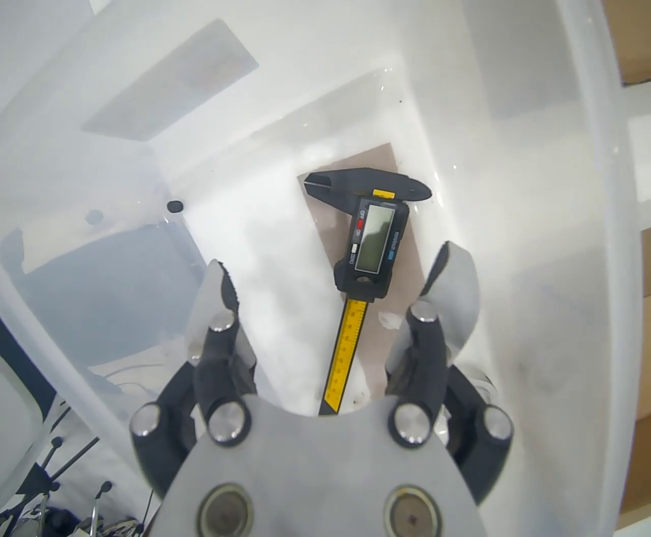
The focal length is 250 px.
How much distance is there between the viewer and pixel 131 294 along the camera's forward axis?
180mm

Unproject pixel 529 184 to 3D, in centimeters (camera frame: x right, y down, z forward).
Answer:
(12.4, -4.5, 14.2)

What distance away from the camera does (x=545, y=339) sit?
17.3 centimetres

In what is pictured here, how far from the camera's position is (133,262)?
6.74 inches

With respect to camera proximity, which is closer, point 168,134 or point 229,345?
point 229,345

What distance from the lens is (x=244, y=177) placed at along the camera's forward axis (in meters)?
0.150

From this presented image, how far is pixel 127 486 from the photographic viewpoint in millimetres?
1302

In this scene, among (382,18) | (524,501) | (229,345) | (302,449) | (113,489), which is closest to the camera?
(302,449)

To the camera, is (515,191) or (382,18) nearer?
(382,18)

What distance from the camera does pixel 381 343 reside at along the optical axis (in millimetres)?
180

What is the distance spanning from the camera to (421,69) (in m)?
0.128

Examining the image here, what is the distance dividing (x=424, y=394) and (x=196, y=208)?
161 mm

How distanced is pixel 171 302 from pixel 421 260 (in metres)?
0.183

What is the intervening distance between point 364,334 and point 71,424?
6.147ft

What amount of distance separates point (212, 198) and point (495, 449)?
17.6 cm

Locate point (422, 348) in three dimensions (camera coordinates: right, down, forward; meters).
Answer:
(0.030, 0.028, 0.074)

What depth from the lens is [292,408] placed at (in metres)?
0.205

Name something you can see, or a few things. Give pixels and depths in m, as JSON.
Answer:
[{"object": "caliper", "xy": [373, 239], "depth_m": 0.140}]
